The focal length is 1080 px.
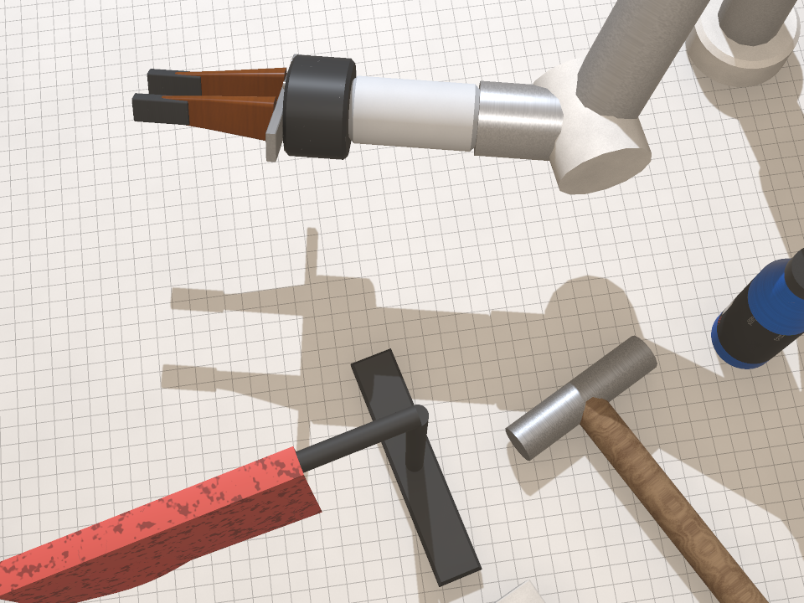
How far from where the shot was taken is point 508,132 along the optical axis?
65.7cm

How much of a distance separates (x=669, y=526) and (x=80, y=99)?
0.53 m

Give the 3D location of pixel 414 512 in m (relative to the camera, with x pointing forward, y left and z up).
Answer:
(0.710, -0.008, -0.138)

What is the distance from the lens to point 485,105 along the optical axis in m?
0.66

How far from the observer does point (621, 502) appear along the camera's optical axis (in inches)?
28.48

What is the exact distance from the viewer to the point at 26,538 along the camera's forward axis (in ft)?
2.35

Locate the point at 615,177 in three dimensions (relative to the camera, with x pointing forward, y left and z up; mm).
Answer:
(680, -134, 78)

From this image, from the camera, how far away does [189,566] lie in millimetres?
710

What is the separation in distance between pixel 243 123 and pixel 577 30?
309 mm

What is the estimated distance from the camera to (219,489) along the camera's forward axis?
55.6cm

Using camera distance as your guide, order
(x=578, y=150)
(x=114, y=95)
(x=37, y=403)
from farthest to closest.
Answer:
1. (x=114, y=95)
2. (x=37, y=403)
3. (x=578, y=150)

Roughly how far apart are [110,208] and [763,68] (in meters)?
0.49

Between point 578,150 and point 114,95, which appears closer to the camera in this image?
point 578,150

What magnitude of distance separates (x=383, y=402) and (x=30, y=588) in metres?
0.27

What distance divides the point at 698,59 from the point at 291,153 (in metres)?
0.34

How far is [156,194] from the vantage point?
2.601 feet

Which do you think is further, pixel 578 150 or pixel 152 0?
pixel 152 0

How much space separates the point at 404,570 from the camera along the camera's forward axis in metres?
0.71

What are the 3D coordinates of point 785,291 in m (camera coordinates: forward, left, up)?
(0.640, -0.228, 0.006)

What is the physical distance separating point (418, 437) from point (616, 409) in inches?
7.75

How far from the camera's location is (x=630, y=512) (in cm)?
72.1

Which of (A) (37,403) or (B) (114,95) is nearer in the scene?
(A) (37,403)

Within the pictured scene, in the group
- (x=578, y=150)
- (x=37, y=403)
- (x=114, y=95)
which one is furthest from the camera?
(x=114, y=95)
